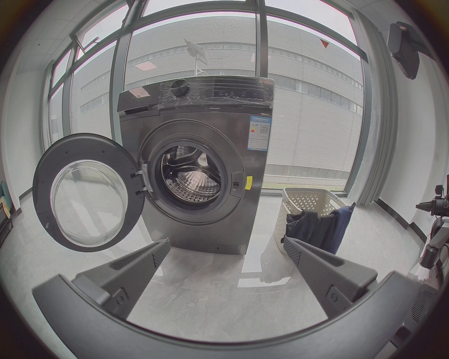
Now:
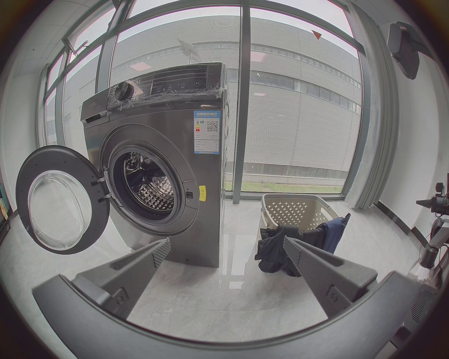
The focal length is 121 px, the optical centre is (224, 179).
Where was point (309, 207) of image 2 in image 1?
[320, 200]
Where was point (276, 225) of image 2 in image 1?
[300, 210]
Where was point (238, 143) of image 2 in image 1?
hidden
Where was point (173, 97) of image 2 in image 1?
[234, 102]
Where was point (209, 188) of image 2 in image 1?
[255, 178]
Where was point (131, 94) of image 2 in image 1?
[189, 93]
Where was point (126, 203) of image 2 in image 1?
[164, 195]
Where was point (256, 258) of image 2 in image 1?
[282, 241]
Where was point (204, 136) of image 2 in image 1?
[256, 136]
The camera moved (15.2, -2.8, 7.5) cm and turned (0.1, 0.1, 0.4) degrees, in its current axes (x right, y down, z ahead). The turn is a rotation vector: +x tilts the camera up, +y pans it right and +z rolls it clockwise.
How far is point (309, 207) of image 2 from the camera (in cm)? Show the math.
Match in image 1: (320, 200)
Lens distortion: too large to triangulate
Estimated depth ~ 63.0 cm
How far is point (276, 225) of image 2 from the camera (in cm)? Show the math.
Match in image 1: (300, 210)
Lens distortion: too large to triangulate
Estimated depth ~ 41.2 cm
